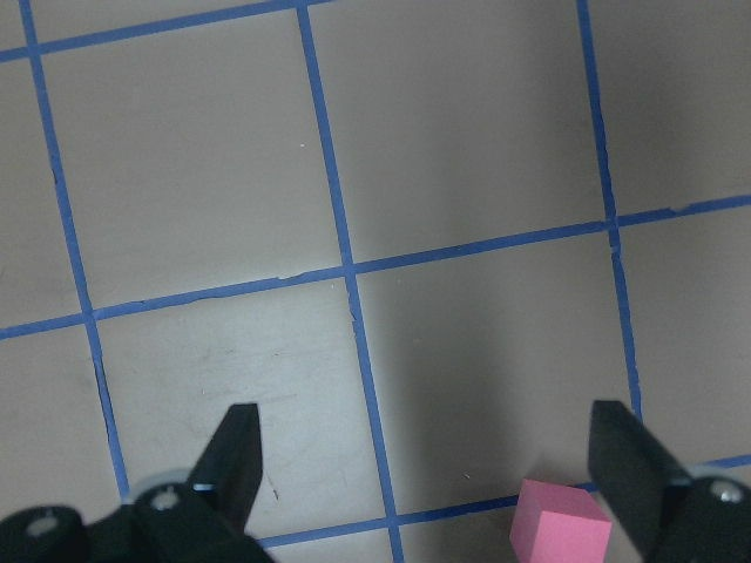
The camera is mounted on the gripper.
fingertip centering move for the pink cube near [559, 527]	12.5 cm right; 21.9 cm down
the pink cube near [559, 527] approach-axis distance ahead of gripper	25.2 cm
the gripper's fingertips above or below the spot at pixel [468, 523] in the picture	above
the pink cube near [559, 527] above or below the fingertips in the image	below
